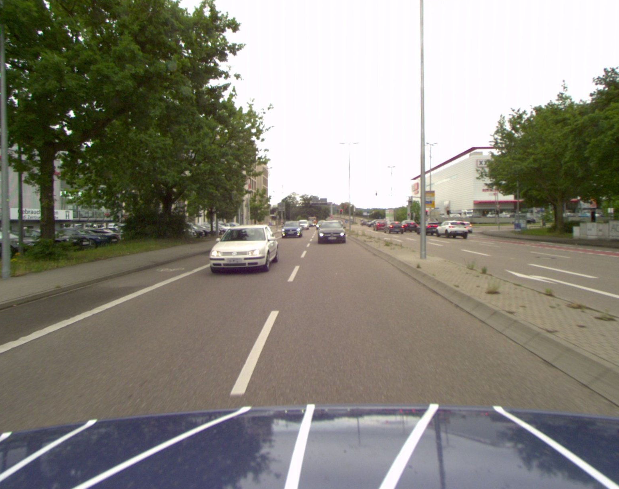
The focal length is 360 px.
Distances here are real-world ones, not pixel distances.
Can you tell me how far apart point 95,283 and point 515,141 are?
37485 millimetres

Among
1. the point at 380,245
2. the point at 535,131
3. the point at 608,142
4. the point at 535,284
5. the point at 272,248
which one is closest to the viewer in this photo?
the point at 535,284

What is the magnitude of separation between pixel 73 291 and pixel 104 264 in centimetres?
482

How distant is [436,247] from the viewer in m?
20.8

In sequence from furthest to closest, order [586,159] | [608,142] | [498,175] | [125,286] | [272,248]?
[498,175] → [586,159] → [608,142] → [272,248] → [125,286]

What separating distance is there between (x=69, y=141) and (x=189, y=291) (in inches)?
303

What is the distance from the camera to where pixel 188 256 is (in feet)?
55.4

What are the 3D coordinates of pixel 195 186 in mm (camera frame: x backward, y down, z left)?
(-20190, -3238, 6324)

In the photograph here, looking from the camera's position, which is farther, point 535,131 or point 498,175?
point 498,175

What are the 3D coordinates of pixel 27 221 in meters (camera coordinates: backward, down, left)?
(-34.81, -2.23, 26.88)

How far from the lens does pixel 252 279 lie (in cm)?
1057

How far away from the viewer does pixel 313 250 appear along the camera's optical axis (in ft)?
63.4

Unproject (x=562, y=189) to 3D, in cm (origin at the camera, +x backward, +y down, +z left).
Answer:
(-3486, -536, -2451)

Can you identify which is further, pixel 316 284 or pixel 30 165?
pixel 30 165

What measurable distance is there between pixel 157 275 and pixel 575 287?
1175cm

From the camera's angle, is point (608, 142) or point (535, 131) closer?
point (608, 142)

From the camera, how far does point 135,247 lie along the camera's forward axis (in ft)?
64.6

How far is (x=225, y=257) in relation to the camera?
34.3ft

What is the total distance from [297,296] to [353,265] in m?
5.08

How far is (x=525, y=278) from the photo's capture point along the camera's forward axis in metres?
10.1

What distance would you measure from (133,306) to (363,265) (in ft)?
24.8

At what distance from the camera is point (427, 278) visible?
29.1 ft

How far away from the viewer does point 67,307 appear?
7.63m
